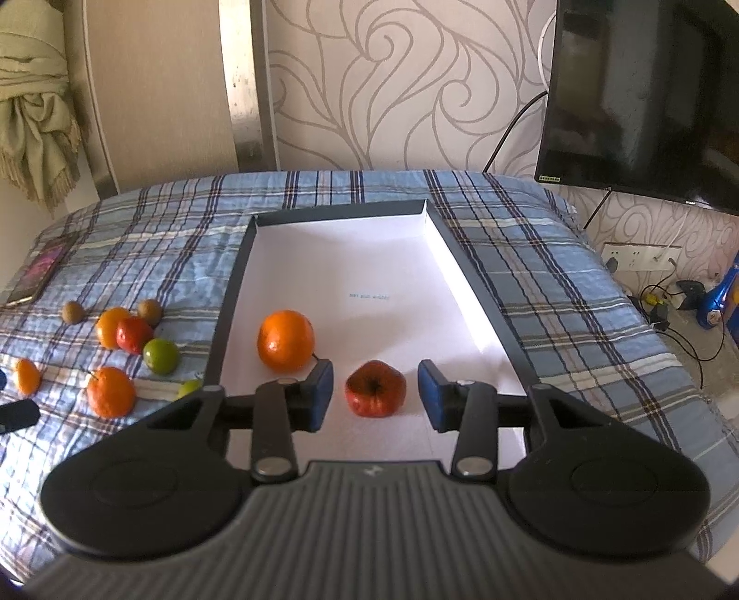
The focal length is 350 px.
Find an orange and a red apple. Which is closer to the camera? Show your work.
Orange: at (286, 341), depth ≈ 19.7 cm
Red apple: at (376, 388), depth ≈ 17.1 cm
Depths: 17.1 < 19.7
Closer: red apple
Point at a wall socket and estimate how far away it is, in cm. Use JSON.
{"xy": [639, 256], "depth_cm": 72.3}
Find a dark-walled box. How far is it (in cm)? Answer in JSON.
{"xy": [471, 295], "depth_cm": 24.2}
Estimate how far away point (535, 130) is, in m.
0.544
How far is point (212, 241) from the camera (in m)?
0.353
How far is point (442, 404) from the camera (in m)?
0.094
